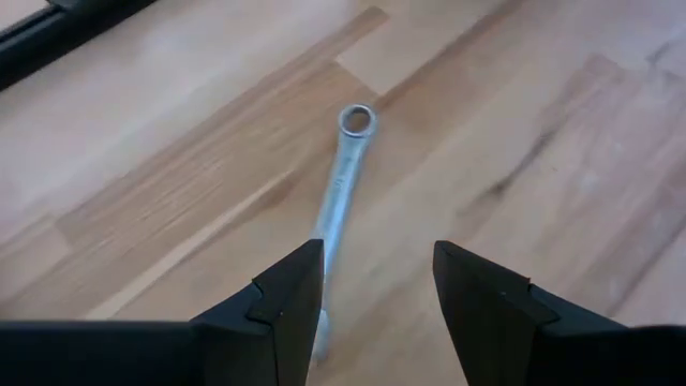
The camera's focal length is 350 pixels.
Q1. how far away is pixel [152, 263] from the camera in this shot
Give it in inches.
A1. around 6.4 in

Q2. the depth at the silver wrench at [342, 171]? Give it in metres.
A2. around 0.175 m

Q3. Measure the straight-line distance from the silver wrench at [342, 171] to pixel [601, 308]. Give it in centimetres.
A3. around 12.5 cm

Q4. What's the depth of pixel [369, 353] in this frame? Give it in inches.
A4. around 5.5 in

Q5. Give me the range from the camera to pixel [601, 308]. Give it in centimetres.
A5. around 13.9 cm

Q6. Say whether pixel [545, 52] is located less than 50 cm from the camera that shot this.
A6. yes

